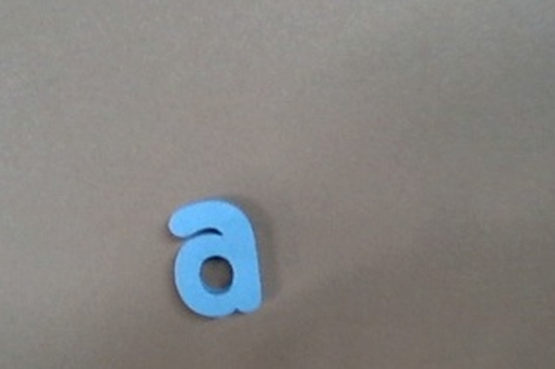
Length of the blue letter located at (220, 231), in centimeters? Roughly is fine.
Answer: about 3cm
Jaw opening for the blue letter located at (220, 231), in centimeters? Roughly is fine.
Answer: about 2cm
Find the distance between the blue letter located at (220, 231) and the camera. Use centimeters. Roughly is fine.
Answer: about 20cm
